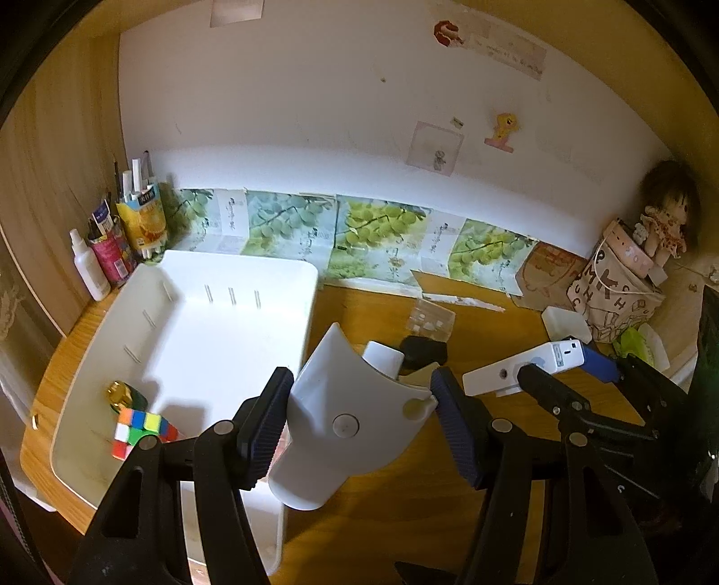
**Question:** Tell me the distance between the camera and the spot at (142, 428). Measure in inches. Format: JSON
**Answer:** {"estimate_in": 6.9}

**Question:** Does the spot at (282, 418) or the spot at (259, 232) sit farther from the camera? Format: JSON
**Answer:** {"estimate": "spot at (259, 232)"}

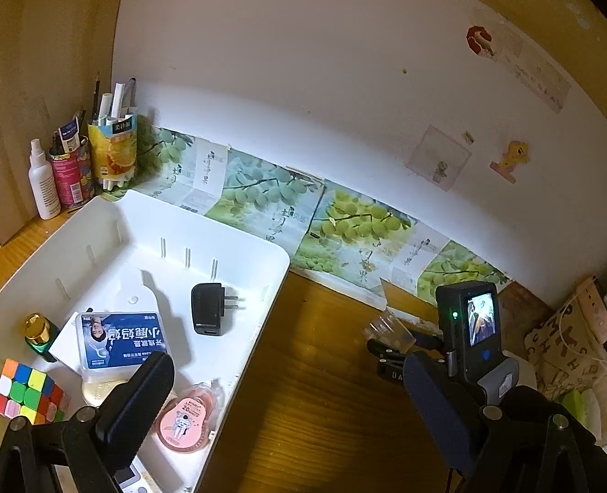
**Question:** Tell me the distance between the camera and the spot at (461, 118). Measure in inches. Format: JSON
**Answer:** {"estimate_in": 11.6}

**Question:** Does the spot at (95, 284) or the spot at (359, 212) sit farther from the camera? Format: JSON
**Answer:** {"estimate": "spot at (359, 212)"}

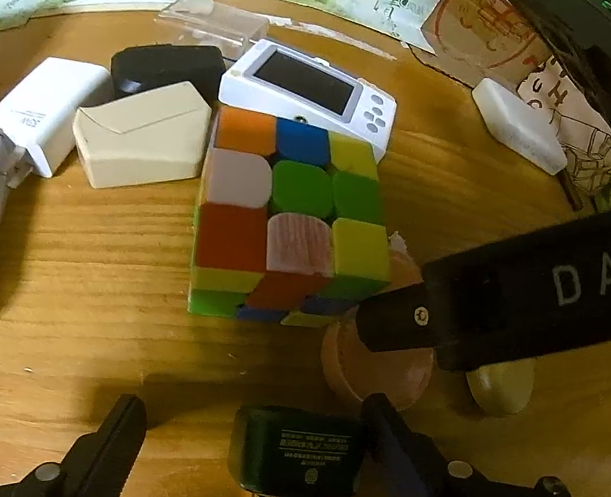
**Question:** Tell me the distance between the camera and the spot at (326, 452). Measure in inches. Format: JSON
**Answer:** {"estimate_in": 3.4}

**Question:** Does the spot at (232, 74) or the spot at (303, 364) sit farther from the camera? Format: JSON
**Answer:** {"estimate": "spot at (232, 74)"}

